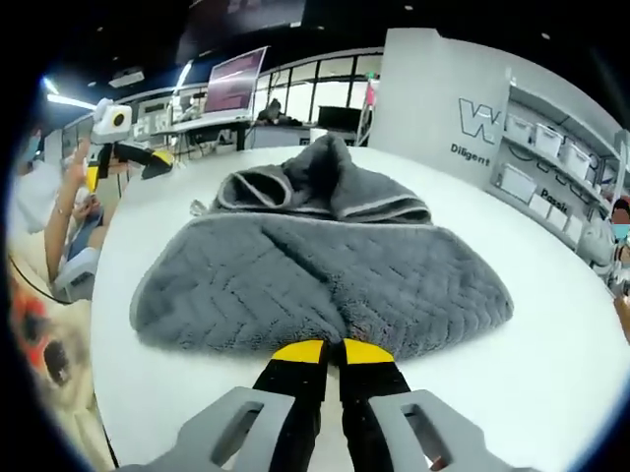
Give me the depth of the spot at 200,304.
That's 0.11 m.
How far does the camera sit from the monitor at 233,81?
Around 0.50 m.
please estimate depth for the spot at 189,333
Close to 0.10 m.
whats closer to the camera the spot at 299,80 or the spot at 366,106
The spot at 366,106, I think.
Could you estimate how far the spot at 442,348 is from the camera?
Roughly 0.13 m.
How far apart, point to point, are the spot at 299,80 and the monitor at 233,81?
Roughly 4.51 m.
